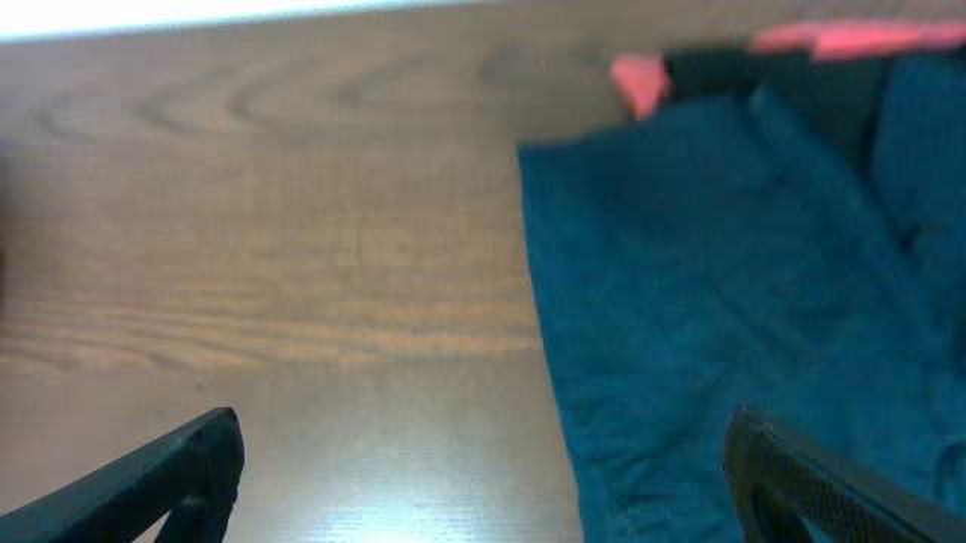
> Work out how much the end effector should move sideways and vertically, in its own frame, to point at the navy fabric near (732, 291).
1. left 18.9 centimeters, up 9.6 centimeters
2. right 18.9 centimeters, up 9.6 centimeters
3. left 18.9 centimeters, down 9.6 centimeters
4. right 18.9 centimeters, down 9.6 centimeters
4. right 18.9 centimeters, down 9.6 centimeters
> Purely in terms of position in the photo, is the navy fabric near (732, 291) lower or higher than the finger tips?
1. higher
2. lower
1. higher
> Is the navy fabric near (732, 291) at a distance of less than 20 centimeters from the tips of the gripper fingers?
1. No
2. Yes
1. No
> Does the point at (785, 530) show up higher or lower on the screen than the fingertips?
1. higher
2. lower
2. lower
